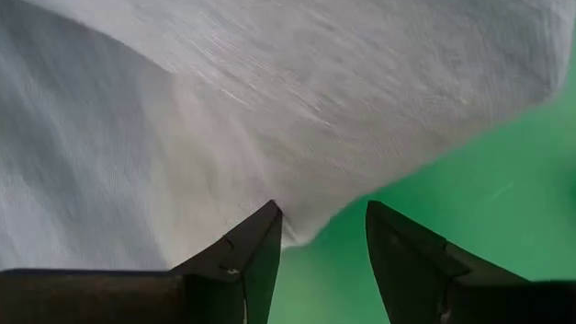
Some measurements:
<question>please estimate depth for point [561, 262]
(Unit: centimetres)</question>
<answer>14.6 cm.</answer>
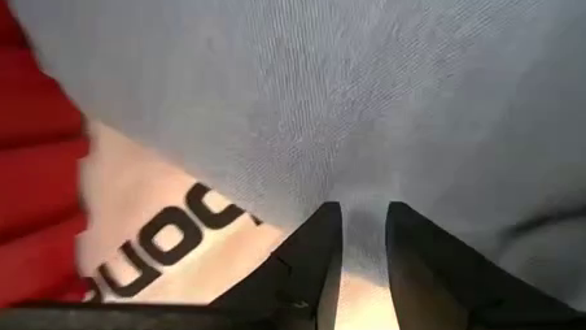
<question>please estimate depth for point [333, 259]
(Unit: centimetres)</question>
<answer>8.1 cm.</answer>
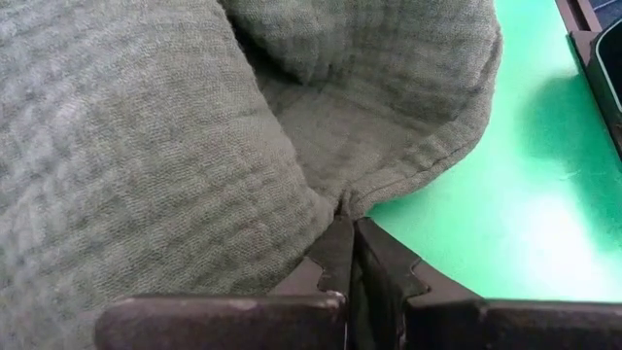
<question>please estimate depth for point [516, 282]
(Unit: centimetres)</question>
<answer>10.9 cm.</answer>
